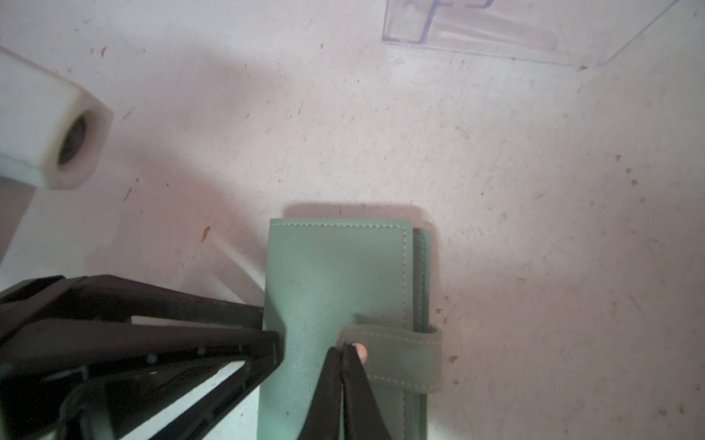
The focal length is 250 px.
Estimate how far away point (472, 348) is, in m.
0.111
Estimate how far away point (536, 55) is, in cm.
11.6
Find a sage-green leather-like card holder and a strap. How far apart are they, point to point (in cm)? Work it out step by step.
Sage-green leather-like card holder: at (346, 269), depth ≈ 10.9 cm
Strap: at (402, 364), depth ≈ 9.7 cm
Offset in the image plane ≈ 3.9 cm
Depth offset = 10.9 - 9.7 = 1.2 cm
Distance = sqrt(offset in the image plane^2 + depth offset^2) = sqrt(3.9^2 + 1.2^2) = 4.1 cm
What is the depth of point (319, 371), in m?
0.107
